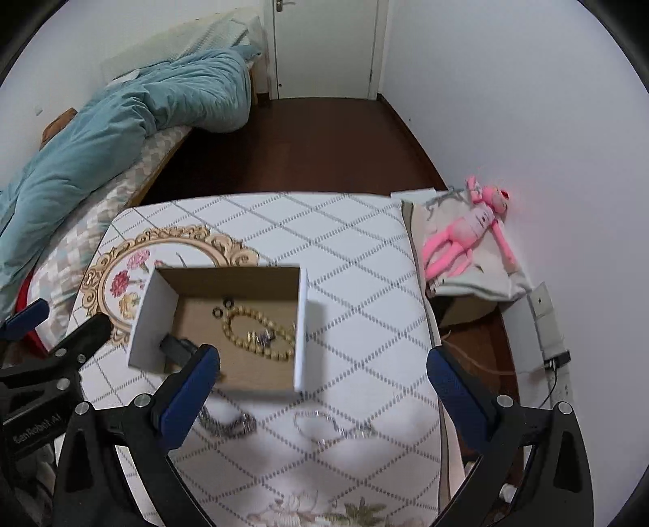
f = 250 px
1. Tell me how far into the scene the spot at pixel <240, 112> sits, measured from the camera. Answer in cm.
Roughly 103.2 centimeters
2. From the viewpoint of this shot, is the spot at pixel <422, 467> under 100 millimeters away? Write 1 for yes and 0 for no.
0
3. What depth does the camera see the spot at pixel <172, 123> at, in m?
Roughly 0.590 meters
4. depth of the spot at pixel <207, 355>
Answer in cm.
Roughly 9.0 centimeters
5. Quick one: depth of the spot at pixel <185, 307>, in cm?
Roughly 28.5 centimeters
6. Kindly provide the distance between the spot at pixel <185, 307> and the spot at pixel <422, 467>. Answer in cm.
Roughly 34.0 centimeters
